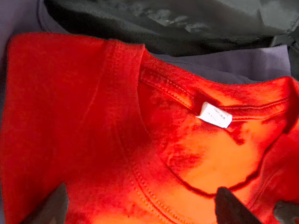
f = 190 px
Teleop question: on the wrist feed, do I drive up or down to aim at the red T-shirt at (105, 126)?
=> up
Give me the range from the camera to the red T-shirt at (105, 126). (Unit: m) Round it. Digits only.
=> 0.11
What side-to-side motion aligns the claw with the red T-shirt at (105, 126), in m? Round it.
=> 0.02 to the left
